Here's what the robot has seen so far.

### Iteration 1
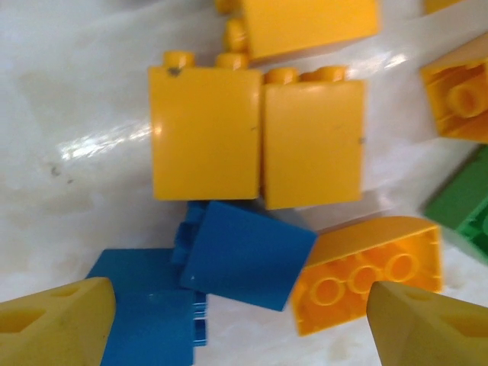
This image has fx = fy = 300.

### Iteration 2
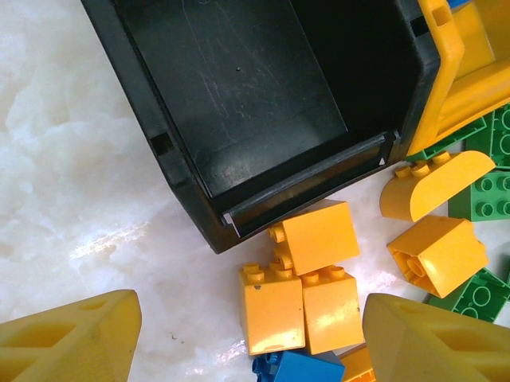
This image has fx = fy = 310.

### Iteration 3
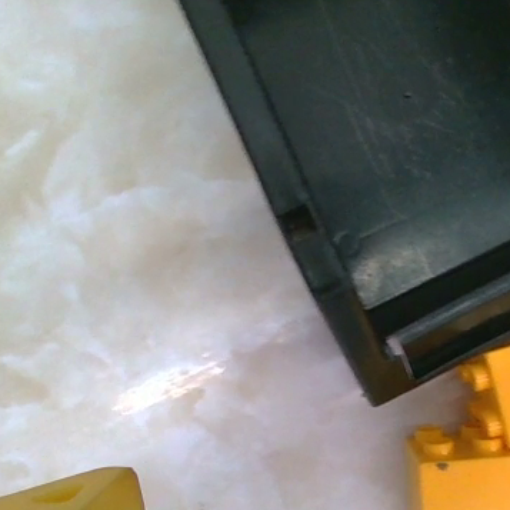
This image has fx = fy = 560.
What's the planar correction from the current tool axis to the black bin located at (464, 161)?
right: 4.3 centimetres and up: 2.6 centimetres
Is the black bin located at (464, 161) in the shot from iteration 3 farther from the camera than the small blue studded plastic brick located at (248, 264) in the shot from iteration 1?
yes
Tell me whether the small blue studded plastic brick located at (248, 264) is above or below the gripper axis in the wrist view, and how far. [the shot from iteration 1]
up: 0.4 centimetres
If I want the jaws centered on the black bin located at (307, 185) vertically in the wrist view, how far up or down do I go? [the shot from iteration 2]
up: 0.5 centimetres
